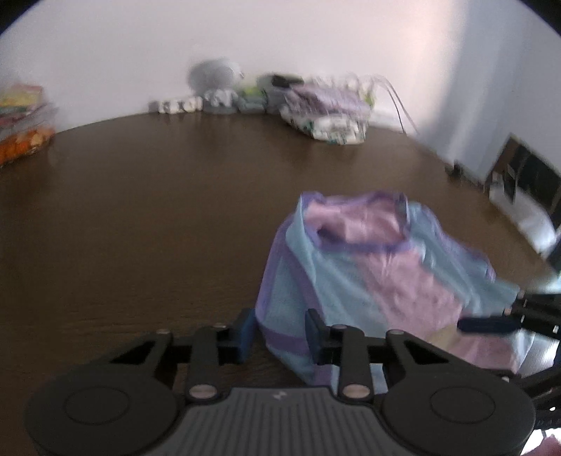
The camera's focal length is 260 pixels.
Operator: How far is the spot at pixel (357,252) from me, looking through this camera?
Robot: 23.3 centimetres.
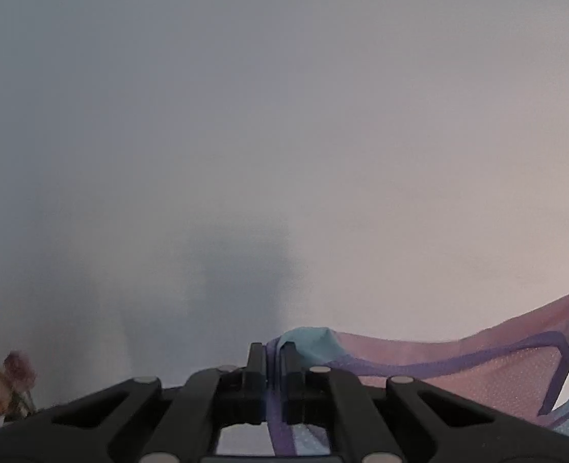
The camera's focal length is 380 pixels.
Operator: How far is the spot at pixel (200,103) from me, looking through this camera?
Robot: 58.7 centimetres.
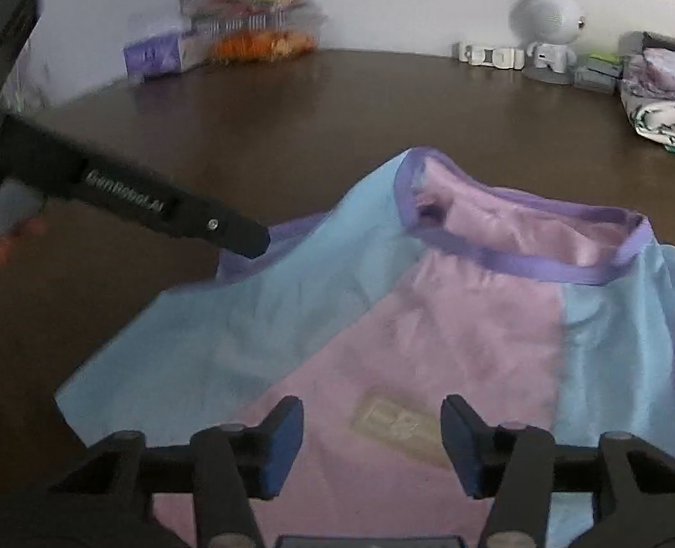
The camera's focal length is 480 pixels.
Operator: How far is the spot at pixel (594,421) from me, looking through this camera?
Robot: 16.0 centimetres.
